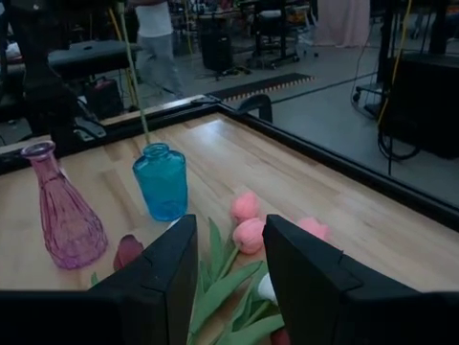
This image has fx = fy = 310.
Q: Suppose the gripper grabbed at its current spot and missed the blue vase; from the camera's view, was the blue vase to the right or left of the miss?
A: Left.
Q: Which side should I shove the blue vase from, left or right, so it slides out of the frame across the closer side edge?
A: Right.
